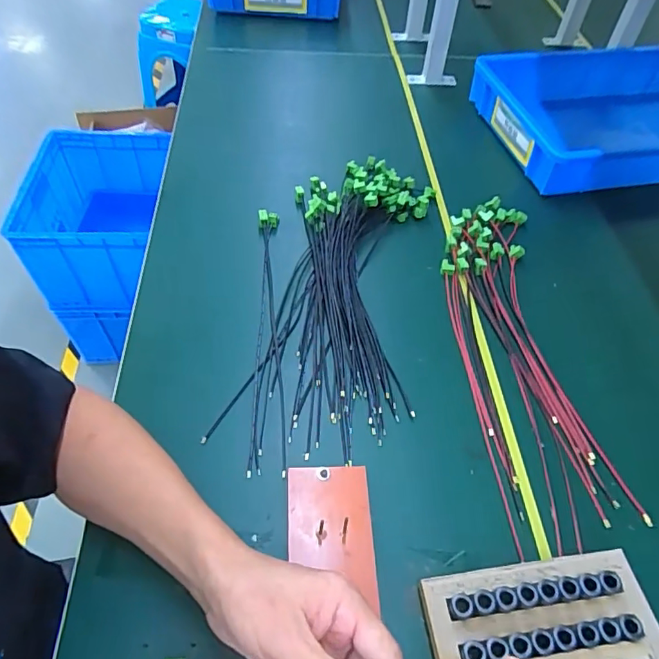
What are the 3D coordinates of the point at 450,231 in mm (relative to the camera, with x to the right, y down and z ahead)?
(159, -125, 661)

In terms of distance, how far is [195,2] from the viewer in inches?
57.81

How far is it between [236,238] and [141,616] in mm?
562

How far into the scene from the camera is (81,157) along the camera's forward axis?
1178 millimetres

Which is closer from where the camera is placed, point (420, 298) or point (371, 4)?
point (420, 298)

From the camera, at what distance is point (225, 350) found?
0.899 m

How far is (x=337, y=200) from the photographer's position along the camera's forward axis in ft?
2.172

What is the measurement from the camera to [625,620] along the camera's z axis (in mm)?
358

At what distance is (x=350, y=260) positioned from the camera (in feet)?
2.009

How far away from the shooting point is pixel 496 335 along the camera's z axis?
57.3 cm

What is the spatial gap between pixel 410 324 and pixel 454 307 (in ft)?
0.218

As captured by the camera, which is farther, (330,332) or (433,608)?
(330,332)

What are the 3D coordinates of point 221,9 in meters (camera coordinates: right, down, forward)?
(-0.207, -0.609, 1.002)

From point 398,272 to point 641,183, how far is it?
42.4 cm

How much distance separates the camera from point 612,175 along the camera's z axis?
28.33 inches

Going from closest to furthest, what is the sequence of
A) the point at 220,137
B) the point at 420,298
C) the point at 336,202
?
the point at 420,298 → the point at 336,202 → the point at 220,137

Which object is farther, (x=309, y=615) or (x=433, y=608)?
(x=433, y=608)

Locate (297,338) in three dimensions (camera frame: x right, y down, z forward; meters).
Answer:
(-0.035, 0.012, 0.546)

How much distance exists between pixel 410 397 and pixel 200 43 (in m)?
0.786

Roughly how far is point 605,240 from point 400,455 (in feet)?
1.360

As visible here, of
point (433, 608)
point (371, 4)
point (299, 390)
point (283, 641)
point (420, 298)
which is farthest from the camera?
point (371, 4)

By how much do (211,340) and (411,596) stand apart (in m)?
0.613

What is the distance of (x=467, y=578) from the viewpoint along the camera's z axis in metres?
0.381
